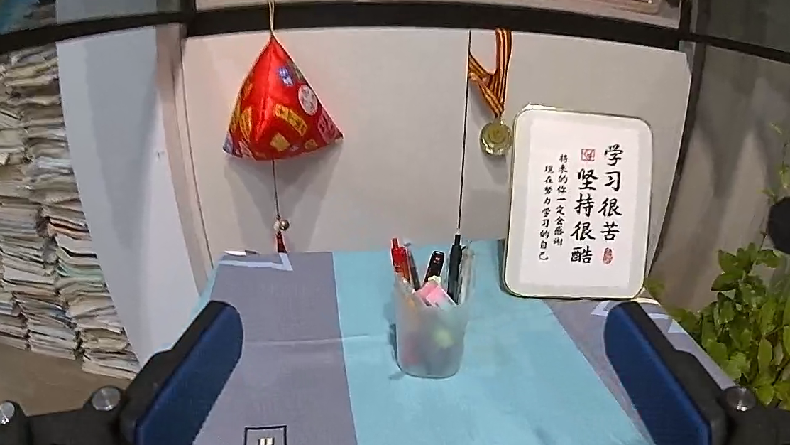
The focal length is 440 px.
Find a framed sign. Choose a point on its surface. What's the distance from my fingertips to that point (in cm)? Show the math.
Where the fingertips would meet: at (428, 294), depth ≈ 13.1 cm
Framed sign: at (582, 170), depth ≈ 53.3 cm
Forward = object depth − fingertip depth = 53.3 − 13.1 = 40.2 cm
Right of the fingertips ≈ 19.6 cm
Down from the fingertips ≈ -4.8 cm
Straight-line distance = √(forward² + right² + down²) = √(40.2² + 19.6² + (-4.8)²) = 45.0 cm
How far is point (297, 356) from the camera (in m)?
0.415
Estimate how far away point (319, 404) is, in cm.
36.0
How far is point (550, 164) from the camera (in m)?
0.537
